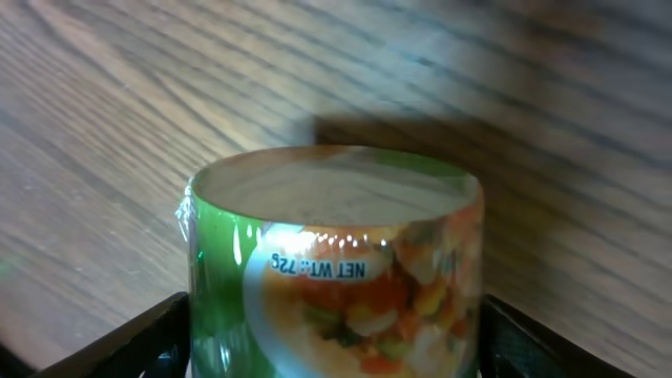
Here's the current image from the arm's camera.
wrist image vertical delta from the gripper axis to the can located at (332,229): up: 3.9 cm
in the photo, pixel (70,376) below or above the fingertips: below
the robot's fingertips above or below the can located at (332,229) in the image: below
